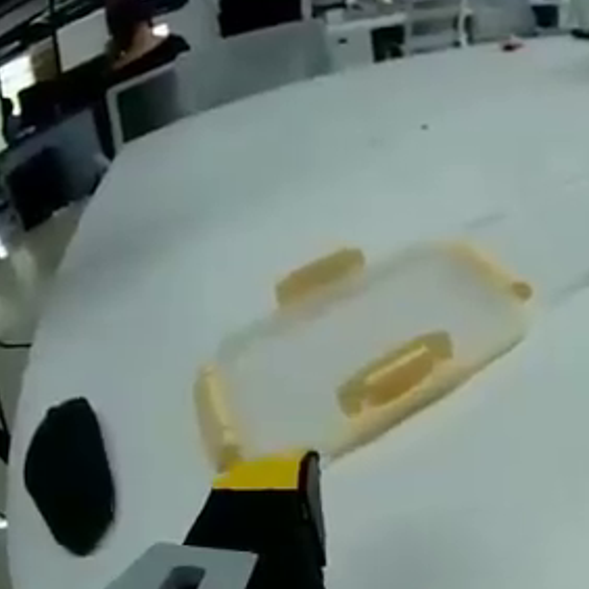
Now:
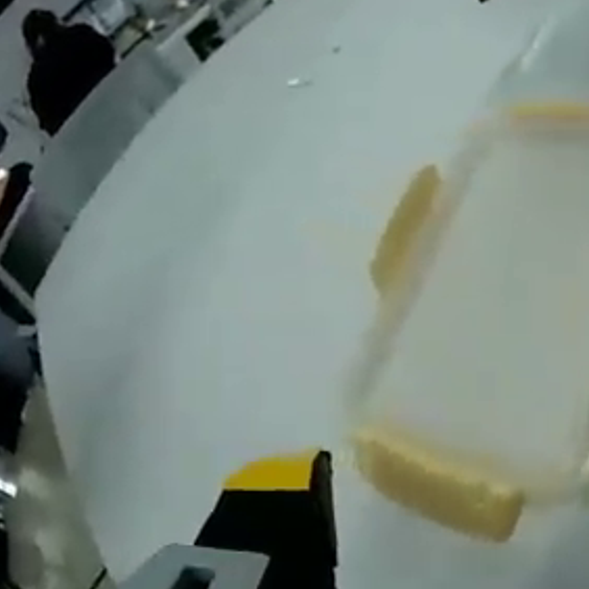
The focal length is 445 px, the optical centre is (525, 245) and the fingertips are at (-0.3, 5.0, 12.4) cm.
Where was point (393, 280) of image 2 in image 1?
[291, 304]
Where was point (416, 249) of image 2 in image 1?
[318, 297]
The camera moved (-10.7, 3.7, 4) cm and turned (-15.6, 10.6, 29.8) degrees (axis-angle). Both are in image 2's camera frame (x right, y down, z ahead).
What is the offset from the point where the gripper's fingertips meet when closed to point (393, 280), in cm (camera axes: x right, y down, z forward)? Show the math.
In image 1: (291, 304)
Lens distortion: too large to triangulate
Depth by eye ~ 18.5 cm
Right of the camera = (x - centre x) * depth / focal length = (393 - 525) * 18.5 / 445 = -5.5 cm
Down from the camera = (y - centre y) * depth / focal length = (280 - 245) * 18.5 / 445 = 1.5 cm
From the fingertips = (right, down, depth) - fingertips = (-5.5, 1.5, 18.5) - (-0.3, 5.0, 12.4) = (-5.2, -3.5, 6.1) cm
Between the fingers? no
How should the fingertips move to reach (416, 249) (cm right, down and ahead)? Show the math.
In image 1: (318, 297)
Lens distortion: too large to triangulate
Depth by eye ~ 19.7 cm
Right of the camera = (x - centre x) * depth / focal length = (416 - 525) * 19.7 / 445 = -4.8 cm
Down from the camera = (y - centre y) * depth / focal length = (249 - 245) * 19.7 / 445 = 0.2 cm
From the fingertips = (right, down, depth) - fingertips = (-4.8, 0.2, 19.7) - (-0.3, 5.0, 12.4) = (-4.5, -4.8, 7.3) cm
Between the fingers? no
